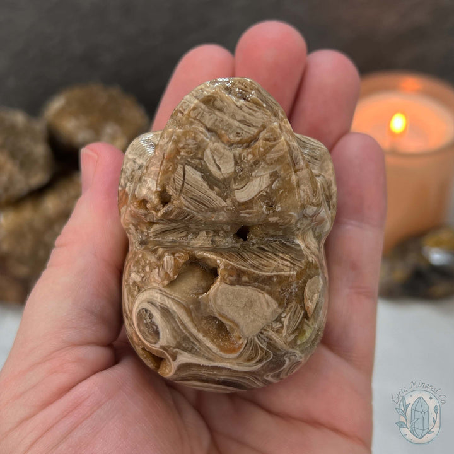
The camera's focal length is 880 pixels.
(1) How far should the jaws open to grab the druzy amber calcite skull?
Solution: about 48mm
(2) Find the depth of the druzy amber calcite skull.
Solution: about 221mm
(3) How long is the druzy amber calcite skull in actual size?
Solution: about 77mm
